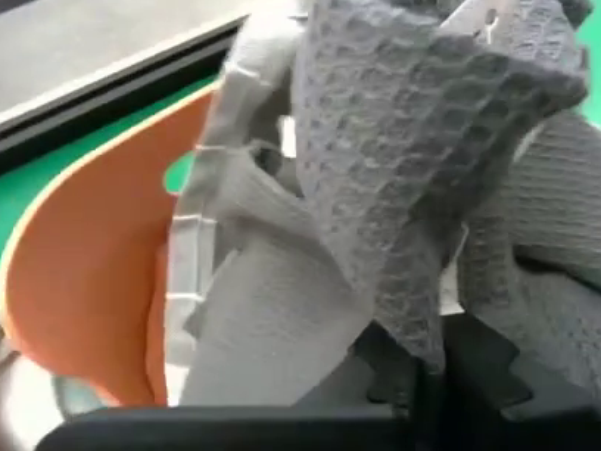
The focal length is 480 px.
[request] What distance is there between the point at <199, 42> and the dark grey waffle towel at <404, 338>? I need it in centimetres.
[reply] approx 30.7 cm
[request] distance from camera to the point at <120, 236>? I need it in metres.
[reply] I'd say 0.182 m.
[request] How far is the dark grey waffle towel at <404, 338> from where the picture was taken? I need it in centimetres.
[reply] The camera is 7.5 cm from the dark grey waffle towel at <404, 338>.
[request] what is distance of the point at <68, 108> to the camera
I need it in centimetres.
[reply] Approximately 31.3 cm.
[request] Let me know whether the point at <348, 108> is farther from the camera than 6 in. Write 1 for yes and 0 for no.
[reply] 0
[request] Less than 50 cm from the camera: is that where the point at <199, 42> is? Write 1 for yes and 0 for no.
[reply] 1
